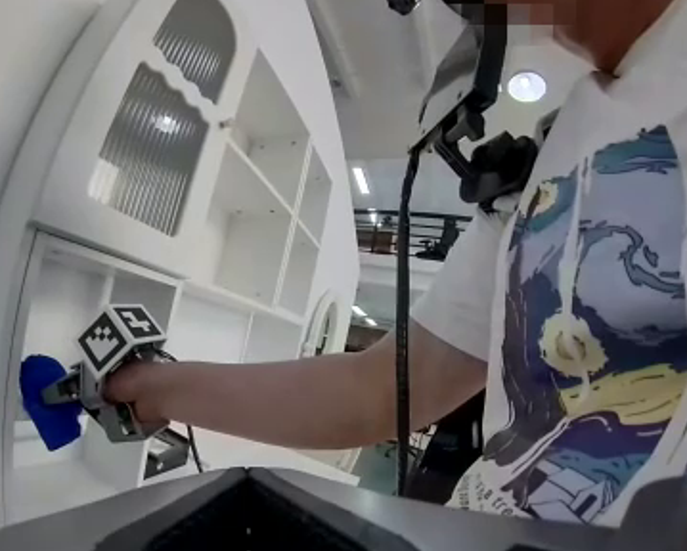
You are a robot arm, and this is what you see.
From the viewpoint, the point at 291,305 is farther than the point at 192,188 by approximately 669 millimetres.
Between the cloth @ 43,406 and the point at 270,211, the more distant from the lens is the point at 270,211.
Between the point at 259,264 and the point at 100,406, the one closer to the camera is the point at 100,406.
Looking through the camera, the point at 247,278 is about 902 millimetres away.
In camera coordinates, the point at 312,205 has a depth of 1235 millimetres.
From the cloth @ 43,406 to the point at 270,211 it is 814 millimetres.
